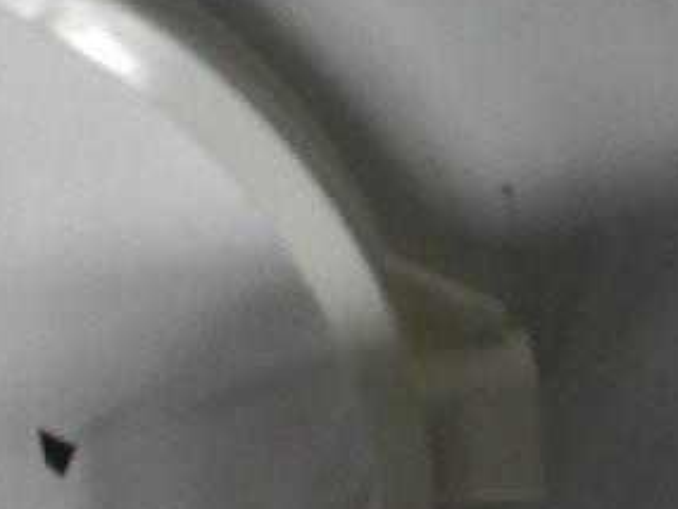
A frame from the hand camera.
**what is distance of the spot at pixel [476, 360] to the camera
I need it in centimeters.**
about 13.0cm

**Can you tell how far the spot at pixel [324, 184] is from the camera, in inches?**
about 4.7in

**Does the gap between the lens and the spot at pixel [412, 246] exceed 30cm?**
no

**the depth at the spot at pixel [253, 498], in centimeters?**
about 14.8cm

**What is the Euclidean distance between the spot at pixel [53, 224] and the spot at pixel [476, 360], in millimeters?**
about 51mm

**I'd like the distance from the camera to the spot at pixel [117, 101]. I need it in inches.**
about 5.2in

